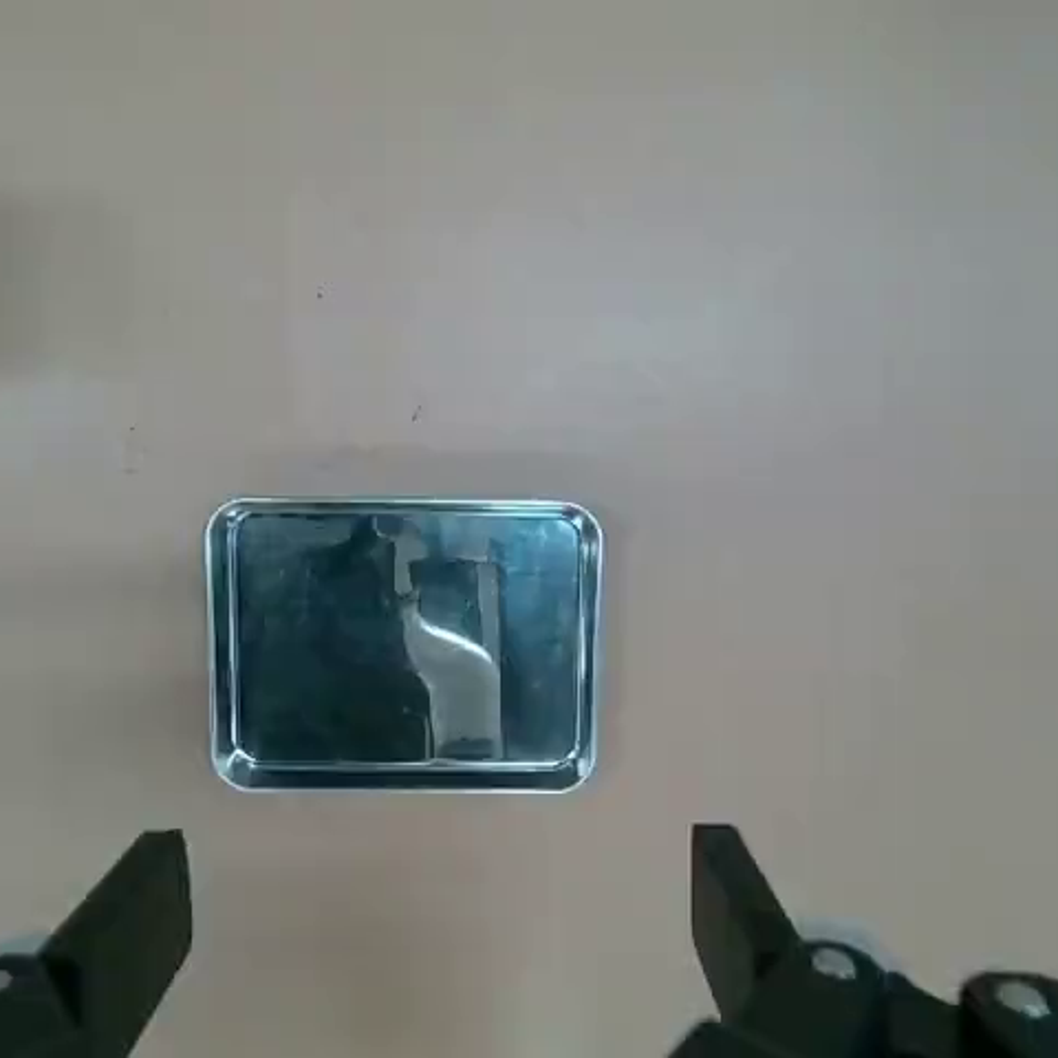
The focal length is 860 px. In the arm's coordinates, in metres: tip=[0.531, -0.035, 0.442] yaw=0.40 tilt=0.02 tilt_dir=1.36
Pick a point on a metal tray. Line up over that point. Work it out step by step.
Metal tray: at (406, 644)
Spot straight below the gripper: (477, 550)
Error right in the picture ≈ -0.049 m
Error up in the picture ≈ -0.065 m
Picture right, in the arm's axes = (cos(yaw), sin(yaw)) = (cos(0.40), sin(0.40)) = (0.921, 0.389)
Picture up, in the arm's axes = (-sin(yaw), cos(yaw)) = (-0.389, 0.921)
Move = error right · picture right + error up · picture up = -0.049 · (0.921, 0.389) + (-0.065) · (-0.389, 0.921) = (-0.020, -0.079) m
Target = tip + move = (0.531, -0.035) + (-0.020, -0.079) = (0.511, -0.114) m
Length of the move = √((-0.020)² + (-0.079)²) = 0.081 m
Lined up already (within 0.02 m)? 0.081 ≥ 0.02, so no
